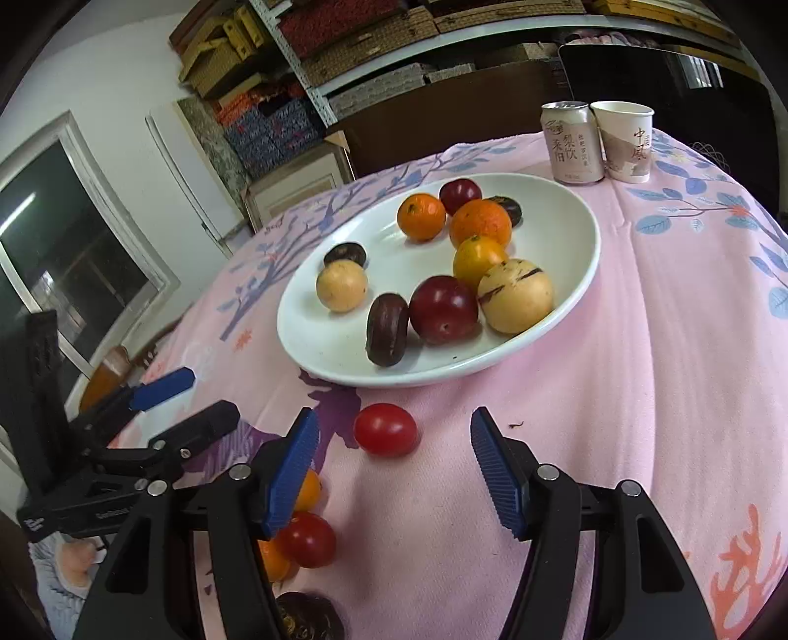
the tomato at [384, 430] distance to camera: 140 mm
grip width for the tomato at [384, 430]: 31 mm
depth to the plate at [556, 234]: 197 mm
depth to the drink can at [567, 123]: 210 mm
